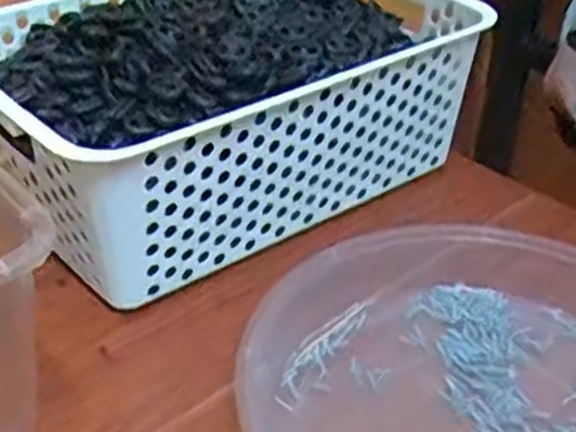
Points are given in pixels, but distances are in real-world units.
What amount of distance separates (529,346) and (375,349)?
8.3 cm

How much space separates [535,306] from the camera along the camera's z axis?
0.486 metres

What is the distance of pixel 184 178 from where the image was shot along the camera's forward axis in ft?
1.457

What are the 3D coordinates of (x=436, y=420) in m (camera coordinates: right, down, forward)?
(0.072, 0.099, 0.422)

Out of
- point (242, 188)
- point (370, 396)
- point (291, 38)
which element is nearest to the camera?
point (370, 396)

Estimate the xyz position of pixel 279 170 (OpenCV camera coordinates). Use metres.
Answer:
(-0.005, -0.026, 0.492)

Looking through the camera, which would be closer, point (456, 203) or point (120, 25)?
point (120, 25)

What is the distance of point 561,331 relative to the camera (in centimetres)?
47.3

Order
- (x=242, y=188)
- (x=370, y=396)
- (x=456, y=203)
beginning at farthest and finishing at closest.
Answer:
(x=456, y=203), (x=242, y=188), (x=370, y=396)

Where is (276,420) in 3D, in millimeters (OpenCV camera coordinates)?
(-6, 98, 414)

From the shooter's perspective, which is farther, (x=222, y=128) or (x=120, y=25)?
(x=120, y=25)

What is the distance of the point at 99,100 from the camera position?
18.56 inches

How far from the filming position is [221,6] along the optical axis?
1.844 feet

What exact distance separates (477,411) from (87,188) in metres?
0.222

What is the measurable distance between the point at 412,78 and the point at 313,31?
70 mm

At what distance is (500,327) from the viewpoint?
18.69 inches

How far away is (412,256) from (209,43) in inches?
6.84

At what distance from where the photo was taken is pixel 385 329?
472 mm

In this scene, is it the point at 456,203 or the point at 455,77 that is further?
the point at 456,203

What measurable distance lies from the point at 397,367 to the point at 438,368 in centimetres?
2.1

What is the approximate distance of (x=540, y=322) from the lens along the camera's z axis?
1.570 ft

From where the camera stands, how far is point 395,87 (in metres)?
0.523

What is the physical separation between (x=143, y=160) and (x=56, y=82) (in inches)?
4.09
